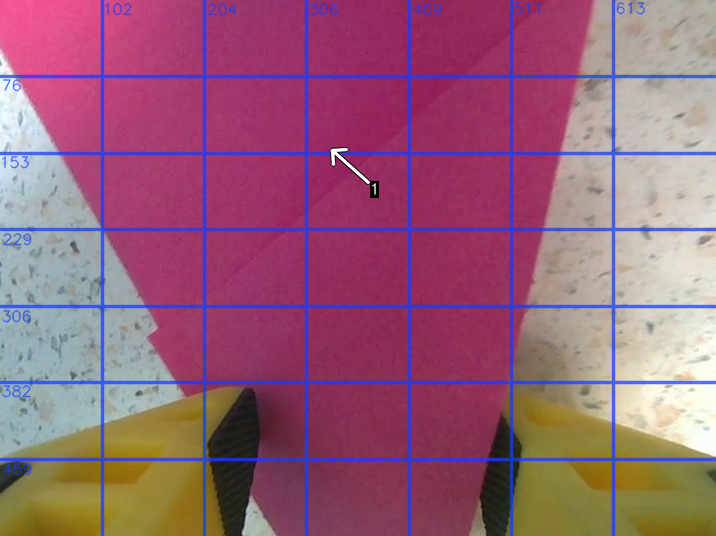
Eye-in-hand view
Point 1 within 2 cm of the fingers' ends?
No.
